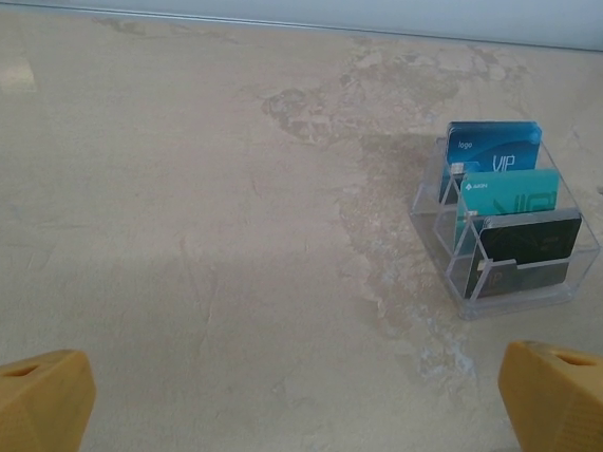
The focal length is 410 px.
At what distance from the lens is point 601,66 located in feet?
2.010

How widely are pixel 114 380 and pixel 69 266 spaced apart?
0.080 meters

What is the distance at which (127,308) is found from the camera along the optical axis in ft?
0.807

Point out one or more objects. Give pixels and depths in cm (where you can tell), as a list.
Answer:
- clear slotted stand (525, 298)
- beige table (166, 226): 28.6 cm

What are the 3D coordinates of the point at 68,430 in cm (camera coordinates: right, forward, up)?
(-4.9, 8.6, -4.3)

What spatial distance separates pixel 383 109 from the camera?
1.396 ft

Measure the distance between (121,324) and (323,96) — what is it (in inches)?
11.42

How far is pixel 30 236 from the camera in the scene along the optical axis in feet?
0.850

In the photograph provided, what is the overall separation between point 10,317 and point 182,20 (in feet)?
1.173

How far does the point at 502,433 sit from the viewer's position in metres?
0.253

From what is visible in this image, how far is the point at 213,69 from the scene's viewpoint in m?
0.405

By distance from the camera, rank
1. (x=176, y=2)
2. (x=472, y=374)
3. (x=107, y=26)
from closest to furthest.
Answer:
(x=472, y=374) < (x=107, y=26) < (x=176, y=2)

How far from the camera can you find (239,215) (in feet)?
1.002

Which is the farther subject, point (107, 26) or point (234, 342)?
point (107, 26)

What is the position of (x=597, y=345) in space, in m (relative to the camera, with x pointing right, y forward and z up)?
(0.216, 0.308, -0.088)

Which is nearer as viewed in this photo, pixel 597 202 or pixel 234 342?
pixel 234 342

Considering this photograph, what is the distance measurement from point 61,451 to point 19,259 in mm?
209

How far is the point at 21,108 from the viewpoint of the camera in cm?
32.1
